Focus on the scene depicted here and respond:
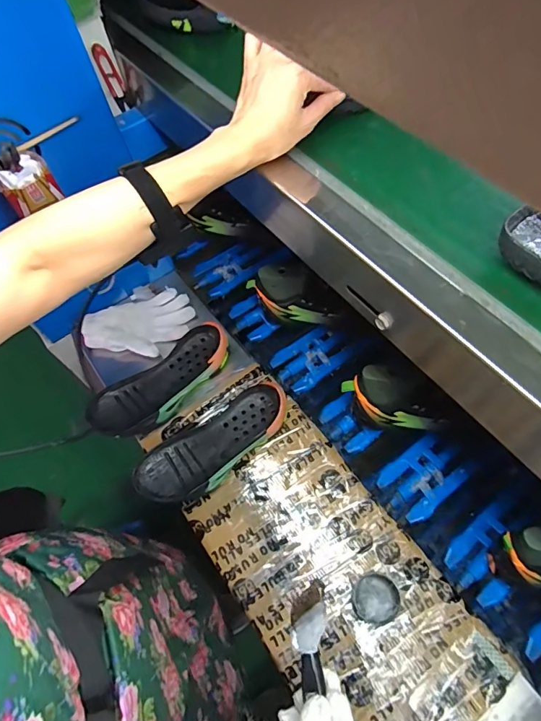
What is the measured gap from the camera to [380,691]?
536 millimetres

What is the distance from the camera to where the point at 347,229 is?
1.313ft

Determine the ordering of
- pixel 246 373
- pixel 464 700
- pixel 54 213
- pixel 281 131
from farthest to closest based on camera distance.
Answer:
pixel 246 373 → pixel 464 700 → pixel 281 131 → pixel 54 213

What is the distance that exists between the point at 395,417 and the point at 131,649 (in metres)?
0.45

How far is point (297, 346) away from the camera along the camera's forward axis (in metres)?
0.82

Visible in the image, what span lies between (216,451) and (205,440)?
2.4 cm

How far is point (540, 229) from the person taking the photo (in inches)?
14.46

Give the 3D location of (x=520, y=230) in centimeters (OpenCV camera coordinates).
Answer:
(21.1, -11.0, 36.3)

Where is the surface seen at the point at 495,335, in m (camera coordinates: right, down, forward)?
(0.176, -0.020, 0.339)

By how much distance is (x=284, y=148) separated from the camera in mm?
434

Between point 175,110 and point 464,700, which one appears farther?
point 175,110

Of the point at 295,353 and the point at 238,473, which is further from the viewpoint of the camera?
the point at 295,353

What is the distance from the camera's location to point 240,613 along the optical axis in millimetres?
1177

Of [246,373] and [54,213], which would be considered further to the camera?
[246,373]

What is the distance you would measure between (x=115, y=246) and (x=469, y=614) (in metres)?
0.62

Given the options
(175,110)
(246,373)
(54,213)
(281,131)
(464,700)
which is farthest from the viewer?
(246,373)

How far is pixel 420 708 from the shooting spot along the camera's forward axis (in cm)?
52.6

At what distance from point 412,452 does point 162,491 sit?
0.40m

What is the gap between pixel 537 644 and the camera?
576 mm

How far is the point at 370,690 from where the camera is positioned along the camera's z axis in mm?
537

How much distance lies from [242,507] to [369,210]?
0.46m

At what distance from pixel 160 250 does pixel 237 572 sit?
0.44 meters

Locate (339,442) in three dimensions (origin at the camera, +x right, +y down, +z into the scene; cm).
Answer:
(11.3, 13.4, 71.6)
